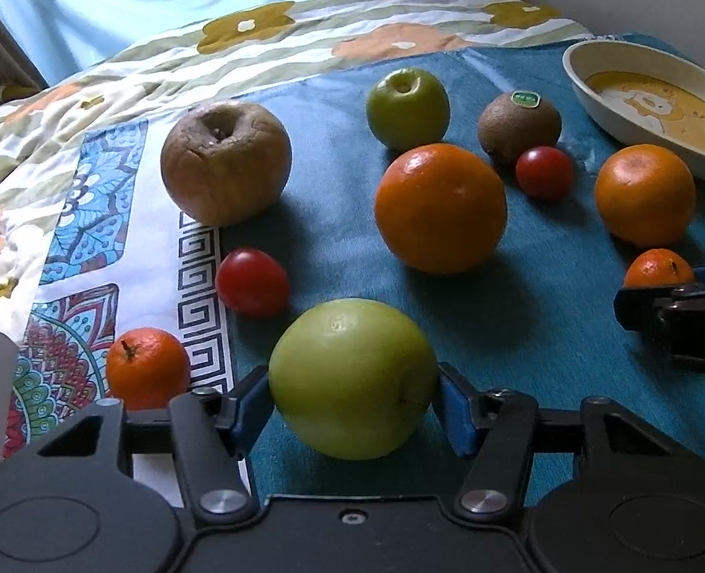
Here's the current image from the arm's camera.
Looking at the large green apple at <353, 377> and the surface at <553, 423>, the one further back is the large green apple at <353, 377>.
The surface at <50, 74> lies at roughly 121.4 centimetres from the camera.
Along the camera's viewing axis, the surface at <245, 169> is 21.3 centimetres out.
